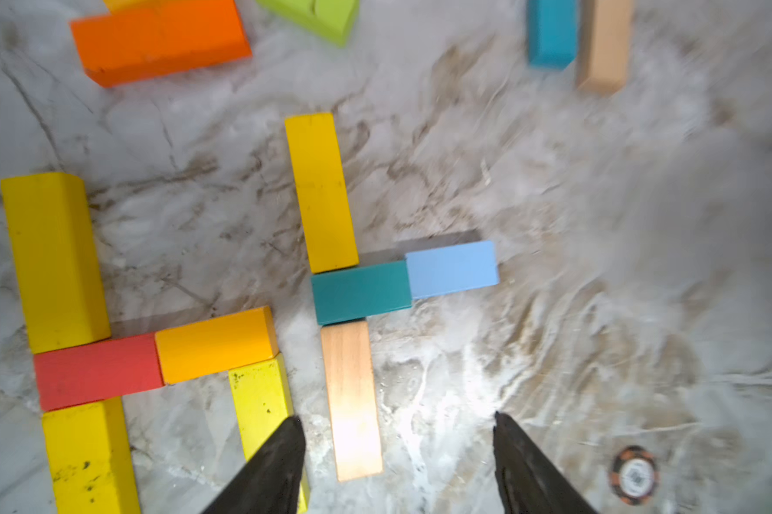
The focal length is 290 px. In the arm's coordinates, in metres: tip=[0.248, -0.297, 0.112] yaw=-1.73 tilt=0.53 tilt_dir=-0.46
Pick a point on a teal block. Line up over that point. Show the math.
Teal block: pixel (361, 291)
Going straight down, the gripper lands at: (374, 356)
Offset right in the picture ≈ -0.008 m
Offset up in the picture ≈ 0.038 m
Picture right, in the arm's axes = (cos(yaw), sin(yaw)) = (cos(-1.73), sin(-1.73)) = (-0.159, -0.987)
Picture up, in the arm's axes = (-sin(yaw), cos(yaw)) = (0.987, -0.159)
Move = offset right × picture right + offset up × picture up = -0.008 × (-0.159, -0.987) + 0.038 × (0.987, -0.159) = (0.039, 0.002) m
New position = tip + move = (0.248, -0.297) + (0.039, 0.002) = (0.287, -0.295) m
Length of the move = √(0.039² + 0.002²) = 0.039 m
Lined up already (within 0.02 m)? 0.039 ≥ 0.02, so no
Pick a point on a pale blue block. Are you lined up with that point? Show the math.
Pale blue block: pixel (451, 268)
Going straight down, the gripper lands at: (374, 356)
Offset right in the picture ≈ 0.049 m
Offset up in the picture ≈ 0.051 m
Picture right, in the arm's axes = (cos(yaw), sin(yaw)) = (cos(-1.73), sin(-1.73)) = (-0.159, -0.987)
Picture up, in the arm's axes = (-sin(yaw), cos(yaw)) = (0.987, -0.159)
Move = offset right × picture right + offset up × picture up = 0.049 × (-0.159, -0.987) + 0.051 × (0.987, -0.159) = (0.043, -0.056) m
New position = tip + move = (0.248, -0.297) + (0.043, -0.056) = (0.291, -0.353) m
Length of the move = √(0.043² + (-0.056)²) = 0.071 m
Lined up (within 0.02 m)? 0.071 ≥ 0.02, so no
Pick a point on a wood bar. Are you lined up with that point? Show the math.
Wood bar: pixel (352, 398)
Going straight down, the gripper lands at: (374, 356)
Offset right in the picture ≈ -0.013 m
Offset up in the picture ≈ -0.023 m
Picture right, in the arm's axes = (cos(yaw), sin(yaw)) = (cos(-1.73), sin(-1.73)) = (-0.159, -0.987)
Picture up, in the arm's axes = (-sin(yaw), cos(yaw)) = (0.987, -0.159)
Move = offset right × picture right + offset up × picture up = -0.013 × (-0.159, -0.987) + (-0.023) × (0.987, -0.159) = (-0.021, 0.016) m
New position = tip + move = (0.248, -0.297) + (-0.021, 0.016) = (0.227, -0.281) m
Length of the move = √((-0.021)² + 0.016²) = 0.026 m
Lined up (within 0.02 m)? 0.026 ≥ 0.02, so no
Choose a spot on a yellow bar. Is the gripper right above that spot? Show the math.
Yellow bar: pixel (320, 192)
Going straight down, the gripper lands at: (374, 356)
Offset right in the picture ≈ -0.033 m
Offset up in the picture ≈ 0.095 m
Picture right, in the arm's axes = (cos(yaw), sin(yaw)) = (cos(-1.73), sin(-1.73)) = (-0.159, -0.987)
Picture up, in the arm's axes = (-sin(yaw), cos(yaw)) = (0.987, -0.159)
Move = offset right × picture right + offset up × picture up = -0.033 × (-0.159, -0.987) + 0.095 × (0.987, -0.159) = (0.099, 0.017) m
New position = tip + move = (0.248, -0.297) + (0.099, 0.017) = (0.347, -0.280) m
Length of the move = √(0.099² + 0.017²) = 0.100 m
Lined up (within 0.02 m)? 0.100 ≥ 0.02, so no
